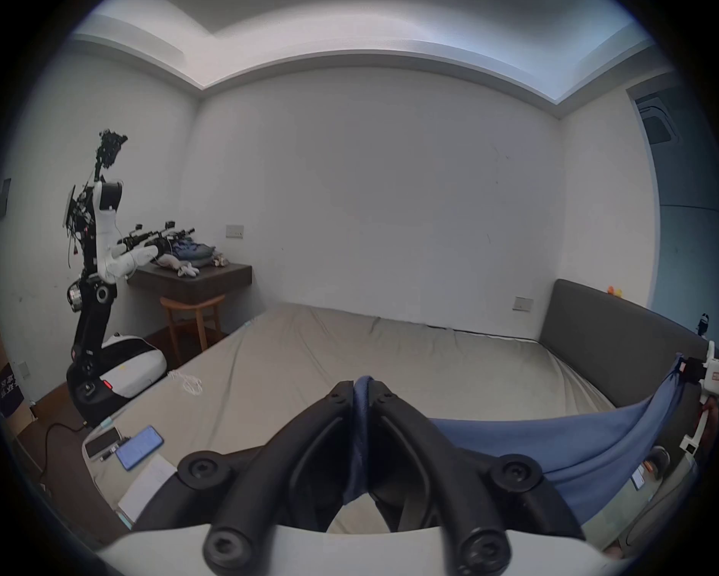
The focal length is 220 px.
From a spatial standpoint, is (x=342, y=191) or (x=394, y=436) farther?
(x=342, y=191)

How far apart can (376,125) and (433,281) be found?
3.613 ft

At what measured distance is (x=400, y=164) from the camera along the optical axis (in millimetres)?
1209

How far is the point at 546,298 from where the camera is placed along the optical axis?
1.237 meters

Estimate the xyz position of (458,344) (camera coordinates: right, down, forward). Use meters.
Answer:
(0.588, 0.331, 1.170)

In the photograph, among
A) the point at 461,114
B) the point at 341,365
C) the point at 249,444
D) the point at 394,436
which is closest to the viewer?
the point at 394,436

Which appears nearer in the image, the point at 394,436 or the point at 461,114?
the point at 394,436

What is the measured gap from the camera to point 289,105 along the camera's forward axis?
1181 millimetres

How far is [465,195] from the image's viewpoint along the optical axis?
1197 mm

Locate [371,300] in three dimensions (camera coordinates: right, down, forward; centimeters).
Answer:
(7.9, 8.0, 142.0)

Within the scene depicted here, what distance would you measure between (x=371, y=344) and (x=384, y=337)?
13.5 centimetres

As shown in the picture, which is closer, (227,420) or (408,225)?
(227,420)

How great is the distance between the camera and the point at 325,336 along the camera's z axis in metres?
1.101

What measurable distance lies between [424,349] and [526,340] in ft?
3.067

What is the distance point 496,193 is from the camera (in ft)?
3.805

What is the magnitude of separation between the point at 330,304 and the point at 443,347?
77.8 cm

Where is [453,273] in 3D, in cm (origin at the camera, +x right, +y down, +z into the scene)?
(60.8, -9.4, 131.3)

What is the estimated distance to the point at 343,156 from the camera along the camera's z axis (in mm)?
1238

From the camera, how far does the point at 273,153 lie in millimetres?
1279

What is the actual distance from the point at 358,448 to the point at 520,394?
1000mm

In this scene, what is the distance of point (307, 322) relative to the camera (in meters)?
1.229

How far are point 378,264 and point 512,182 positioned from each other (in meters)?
1.115

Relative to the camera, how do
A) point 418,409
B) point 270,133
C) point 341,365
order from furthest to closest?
point 270,133 → point 341,365 → point 418,409
